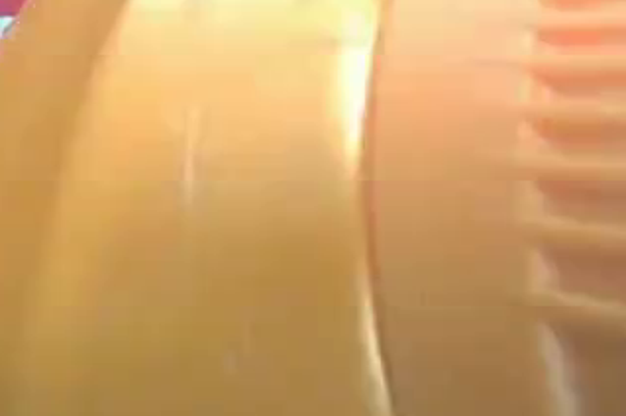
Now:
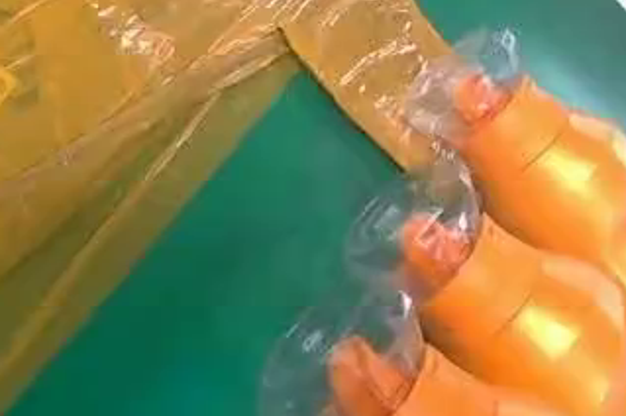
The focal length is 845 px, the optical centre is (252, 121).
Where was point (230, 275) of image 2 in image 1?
out of view
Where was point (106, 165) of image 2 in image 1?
out of view
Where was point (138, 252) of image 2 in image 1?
out of view
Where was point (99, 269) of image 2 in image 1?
out of view
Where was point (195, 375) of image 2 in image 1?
out of view
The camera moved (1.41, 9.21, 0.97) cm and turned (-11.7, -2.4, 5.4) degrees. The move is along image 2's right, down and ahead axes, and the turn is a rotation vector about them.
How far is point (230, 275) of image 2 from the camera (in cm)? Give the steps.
In image 1: out of view, so can't triangulate
Depth by eye ≈ 30.5 cm
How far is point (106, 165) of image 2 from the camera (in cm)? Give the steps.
In image 1: out of view, so can't triangulate
Depth by eye ≈ 29.4 cm
